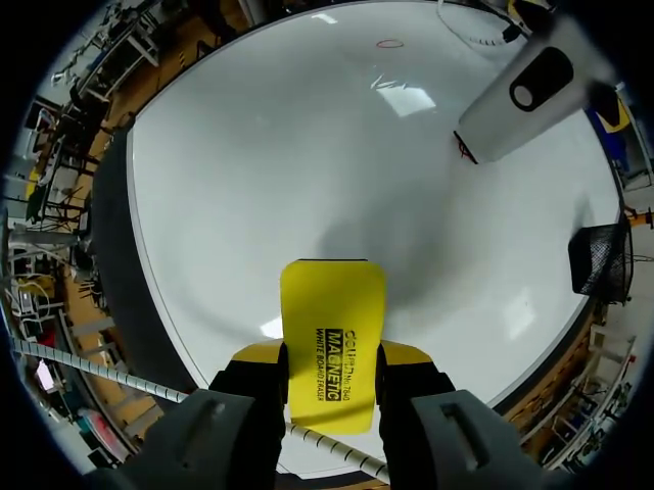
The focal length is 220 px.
1. Estimate the camera's range to the surface at (321, 253). [centimeters]
About 16.2 centimetres from the camera.
2. What's the camera depth reading for the surface at (208, 199)? [centimeters]
About 17.0 centimetres from the camera.
3. Work out how far the surface at (366, 397) is from the camera's viewpoint. [centimeters]
Approximately 8.9 centimetres.
4. Checking: how far is the surface at (488, 314) from my camera right now? [centimeters]
I'd say 15.1 centimetres.
5. Estimate the distance that separates the surface at (321, 253) and the surface at (257, 222). [centimeters]
About 5.9 centimetres apart.
6. the camera and the surface at (257, 222) less than 7 centimetres apart? (yes/no)
No.
7. How far is the surface at (483, 385) from where the picture was taken? [centimeters]
The camera is 14.9 centimetres from the surface at (483, 385).
8. Is the surface at (185, 335) less than 8 centimetres away from where the picture was taken? (yes/no)
No.
